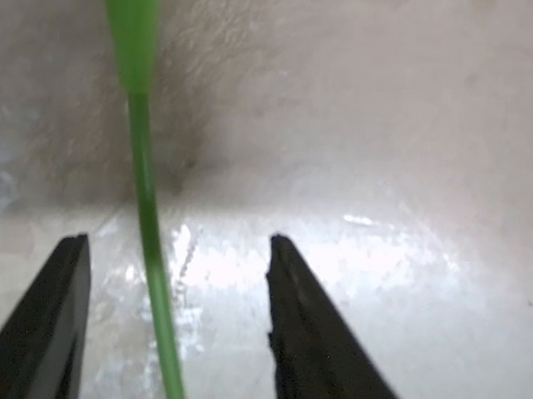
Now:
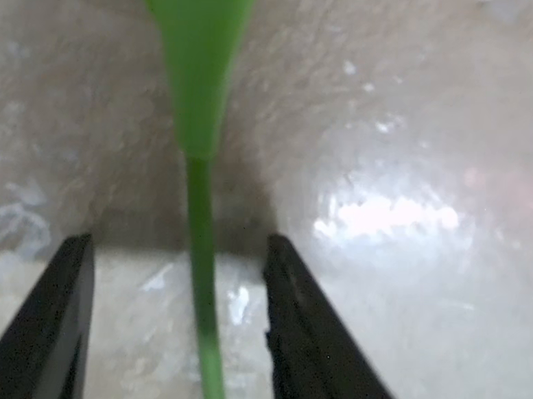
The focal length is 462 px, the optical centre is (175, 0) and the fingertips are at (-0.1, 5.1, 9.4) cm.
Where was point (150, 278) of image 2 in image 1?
[105, 223]
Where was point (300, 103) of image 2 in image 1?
[218, 57]
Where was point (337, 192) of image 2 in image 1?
[254, 131]
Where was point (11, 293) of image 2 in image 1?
out of view
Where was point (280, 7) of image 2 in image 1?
out of view
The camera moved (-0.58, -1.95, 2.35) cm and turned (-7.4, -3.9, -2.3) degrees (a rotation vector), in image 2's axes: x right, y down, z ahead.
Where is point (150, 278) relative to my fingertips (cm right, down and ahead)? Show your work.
Same point in image 1: (105, 223)
Lens distortion: small
With the camera's turn undone = (105, 223) rotated by (7.4, 3.9, 2.3) degrees = (132, 150)
Parallax in y = 150 - 278 = -128 px
Pixels from centre = 150 - 0 = 150 px
Depth = (focal length × move down - pixels from centre × move ahead) / parallax = (462 × (-1.95) - 150 × 2.35) / (-128) = (-900.9 - 352.5) / (-128) = -1253.4 / (-128) = 9.8 cm
Right of the camera ≈ -0.5 cm
Down from the camera ≈ 5.5 cm
Offset = (right, down, depth) - fingertips = (-0.5, 5.5, 9.8) - (-0.1, 5.1, 9.4) = (-0.4, 0.4, 0.4) cm
Is that point where the fingertips would close? yes
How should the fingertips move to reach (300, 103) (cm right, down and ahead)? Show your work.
Same point in image 1: (218, 57)
Lens distortion: small
With the camera's turn undone = (218, 57) rotated by (7.4, 3.9, 2.3) degrees = (248, 0)
Parallax in y = 0 - 103 = -103 px
Pixels from centre = 0 - 0 = 0 px
Depth = (focal length × move down - pixels from centre × move ahead) / parallax = (462 × (-1.95) - 0 × 2.35) / (-103) = (-900.9 - 0) / (-103) = -900.9 / (-103) = 8.7 cm
Right of the camera ≈ 2.4 cm
Down from the camera ≈ 1.8 cm
Offset = (right, down, depth) - fingertips = (2.4, 1.8, 8.7) - (-0.1, 5.1, 9.4) = (2.5, -3.3, -0.7) cm
Is that point where the fingertips would close? no
